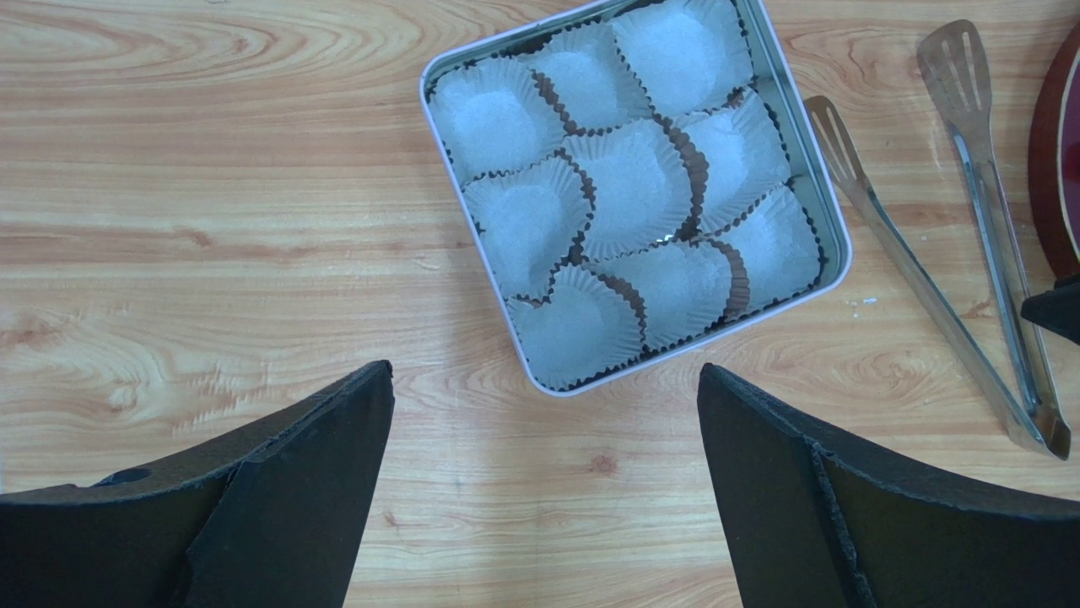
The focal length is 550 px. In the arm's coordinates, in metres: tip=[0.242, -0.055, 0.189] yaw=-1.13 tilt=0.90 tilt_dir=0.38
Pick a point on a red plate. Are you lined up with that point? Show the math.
Red plate: pixel (1055, 123)
Where the gripper would land if lowered straight down: (528, 353)
Offset right in the picture ~ 0.321 m
Offset up in the picture ~ 0.138 m
Picture right, in the arm's axes = (cos(yaw), sin(yaw)) = (cos(-1.13), sin(-1.13)) = (0.427, -0.904)
Picture up, in the arm's axes = (-sin(yaw), cos(yaw)) = (0.904, 0.427)
Move = offset right * picture right + offset up * picture up = 0.321 * (0.427, -0.904) + 0.138 * (0.904, 0.427) = (0.262, -0.231) m
Target = tip + move = (0.242, -0.055) + (0.262, -0.231) = (0.504, -0.286) m
Length of the move = sqrt(0.262**2 + (-0.231)**2) = 0.349 m
Lined up (within 0.02 m)? 0.349 >= 0.02, so no
